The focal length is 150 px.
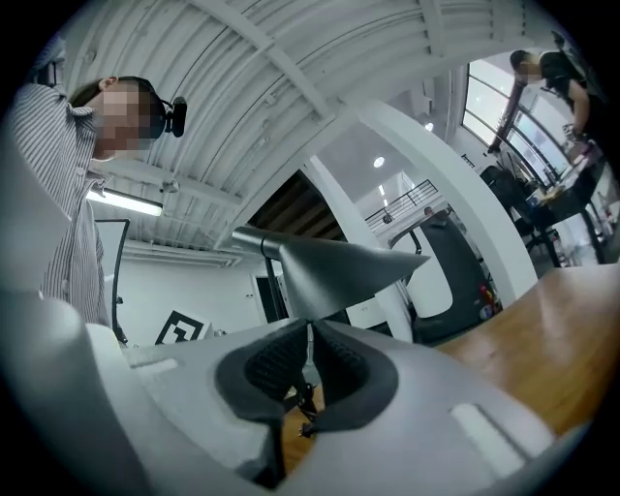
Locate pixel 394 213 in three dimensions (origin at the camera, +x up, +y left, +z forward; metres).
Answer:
(1.543, -3.837, 6.089)

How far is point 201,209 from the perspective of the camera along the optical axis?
1980 mm

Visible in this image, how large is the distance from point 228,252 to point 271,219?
1.30 metres

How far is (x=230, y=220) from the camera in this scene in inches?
84.69

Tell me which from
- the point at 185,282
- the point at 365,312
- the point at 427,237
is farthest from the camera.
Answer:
the point at 185,282

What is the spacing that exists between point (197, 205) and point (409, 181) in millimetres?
7965

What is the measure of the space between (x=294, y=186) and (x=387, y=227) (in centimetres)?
508.3

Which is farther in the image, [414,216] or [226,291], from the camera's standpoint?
[414,216]

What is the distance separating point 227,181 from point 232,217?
0.56 meters

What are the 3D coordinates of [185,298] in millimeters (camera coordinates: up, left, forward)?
(-955, 2318, 2147)

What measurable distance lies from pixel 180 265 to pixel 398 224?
7046 mm

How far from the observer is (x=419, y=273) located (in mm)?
1089

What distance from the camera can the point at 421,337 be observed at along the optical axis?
3.639 ft

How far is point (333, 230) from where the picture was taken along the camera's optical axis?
260.1 centimetres

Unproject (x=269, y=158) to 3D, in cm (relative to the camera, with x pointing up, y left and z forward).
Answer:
(117.7, 54.1, 173.0)

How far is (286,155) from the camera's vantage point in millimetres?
1585

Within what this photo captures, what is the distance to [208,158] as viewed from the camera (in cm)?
139.1

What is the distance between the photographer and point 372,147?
14.602 feet

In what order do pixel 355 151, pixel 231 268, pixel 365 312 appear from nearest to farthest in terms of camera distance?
pixel 365 312 < pixel 231 268 < pixel 355 151

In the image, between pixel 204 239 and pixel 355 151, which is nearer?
pixel 204 239

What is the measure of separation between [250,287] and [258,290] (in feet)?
0.72

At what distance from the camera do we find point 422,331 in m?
1.06
